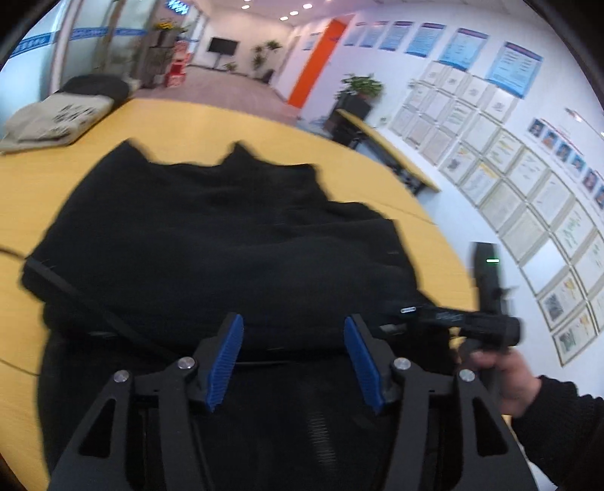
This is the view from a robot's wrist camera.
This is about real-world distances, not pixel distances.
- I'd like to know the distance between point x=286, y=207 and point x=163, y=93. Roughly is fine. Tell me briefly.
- Just about 158 inches.
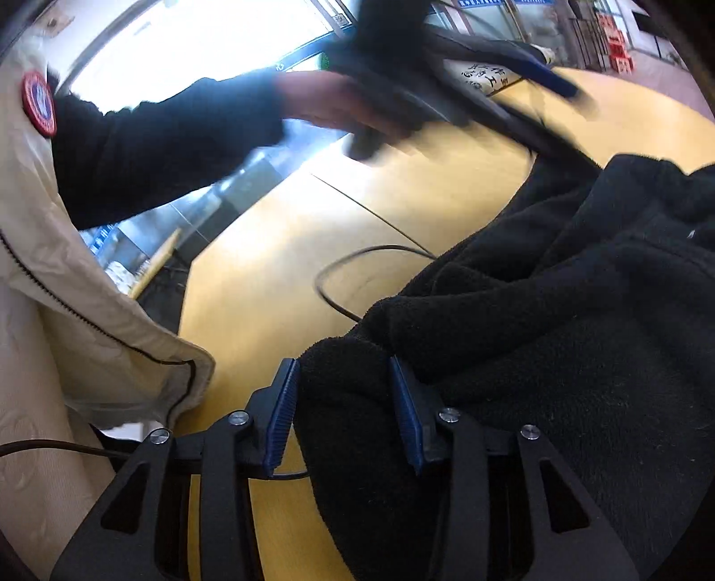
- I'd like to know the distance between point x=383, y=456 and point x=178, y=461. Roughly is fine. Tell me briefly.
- Just about 3 inches.
